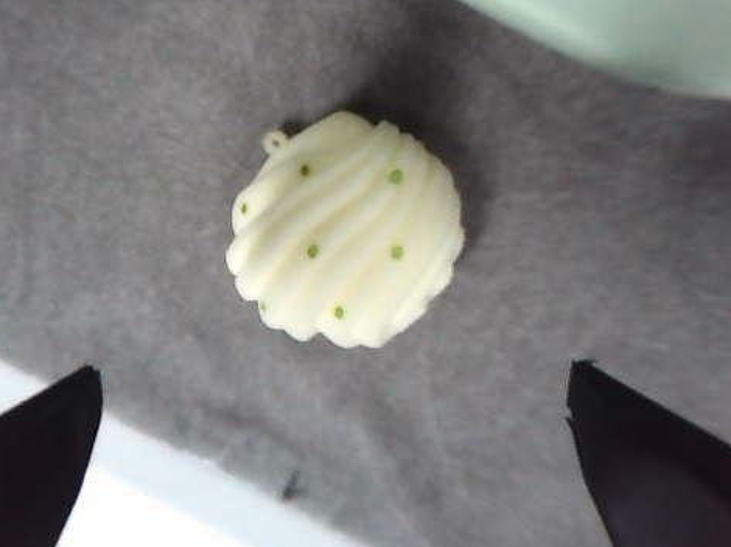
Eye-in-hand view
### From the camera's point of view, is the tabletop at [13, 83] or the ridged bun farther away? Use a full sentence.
When the ridged bun and the tabletop are compared by camera distance, the farther is the tabletop.

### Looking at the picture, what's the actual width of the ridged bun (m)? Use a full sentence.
The true width of the ridged bun is 0.053m.

